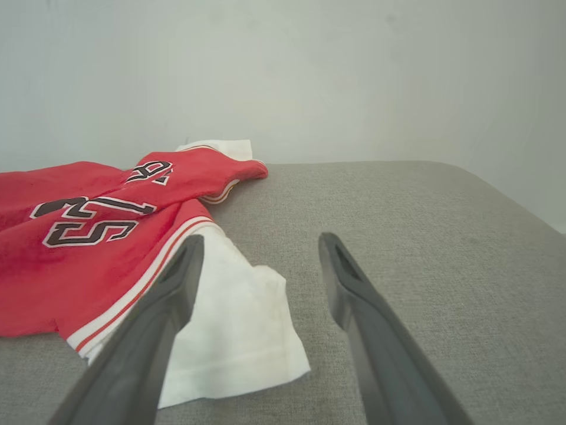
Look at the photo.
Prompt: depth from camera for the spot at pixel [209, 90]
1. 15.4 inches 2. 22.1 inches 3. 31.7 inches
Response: 2

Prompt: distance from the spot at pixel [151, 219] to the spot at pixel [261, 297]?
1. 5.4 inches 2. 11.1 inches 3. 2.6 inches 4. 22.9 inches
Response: 1

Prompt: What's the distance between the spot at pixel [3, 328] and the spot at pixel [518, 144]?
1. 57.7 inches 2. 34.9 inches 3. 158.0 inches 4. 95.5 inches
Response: 2

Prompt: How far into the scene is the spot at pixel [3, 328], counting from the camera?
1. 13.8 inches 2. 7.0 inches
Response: 2

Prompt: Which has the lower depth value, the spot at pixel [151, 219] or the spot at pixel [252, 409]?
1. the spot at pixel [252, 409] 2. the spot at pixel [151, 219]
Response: 1

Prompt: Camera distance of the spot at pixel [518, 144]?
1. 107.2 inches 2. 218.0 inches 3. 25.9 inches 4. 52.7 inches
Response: 3

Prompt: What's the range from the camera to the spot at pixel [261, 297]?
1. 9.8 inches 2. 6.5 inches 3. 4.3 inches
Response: 2

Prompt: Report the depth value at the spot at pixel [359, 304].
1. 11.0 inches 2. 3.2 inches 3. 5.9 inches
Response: 2

